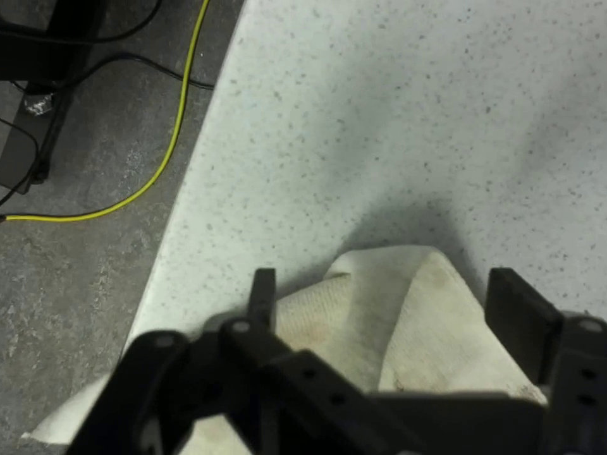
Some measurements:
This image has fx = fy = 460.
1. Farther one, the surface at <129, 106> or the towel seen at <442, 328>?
The surface at <129, 106> sits farther back.
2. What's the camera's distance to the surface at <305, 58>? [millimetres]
The depth is 190 mm.
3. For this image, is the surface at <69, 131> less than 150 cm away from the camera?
yes
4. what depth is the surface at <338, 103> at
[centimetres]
It's 19.8 cm away.
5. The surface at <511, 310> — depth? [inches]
I'd say 5.8 in.
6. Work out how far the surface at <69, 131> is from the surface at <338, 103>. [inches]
It comes to 39.5 in.
